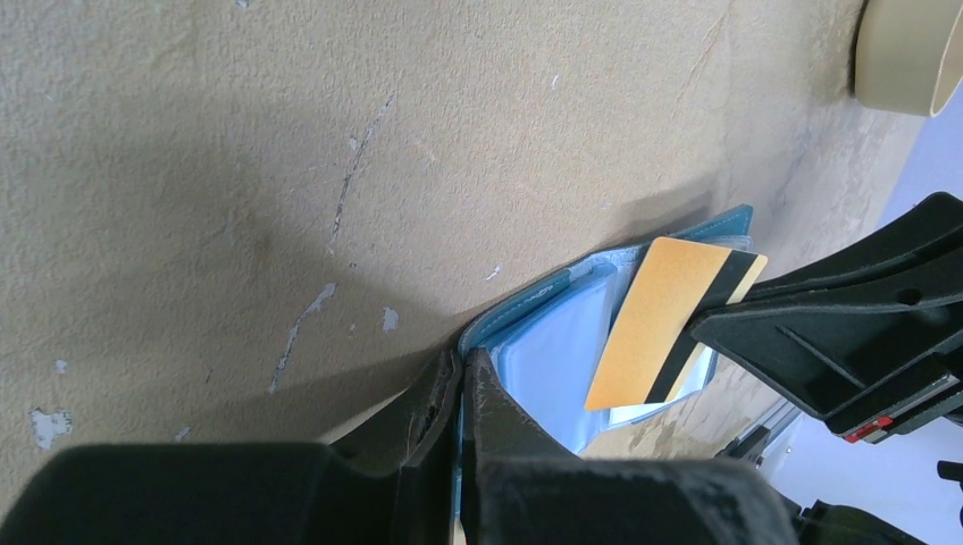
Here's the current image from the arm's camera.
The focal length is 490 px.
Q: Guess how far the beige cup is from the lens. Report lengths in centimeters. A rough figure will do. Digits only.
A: 26
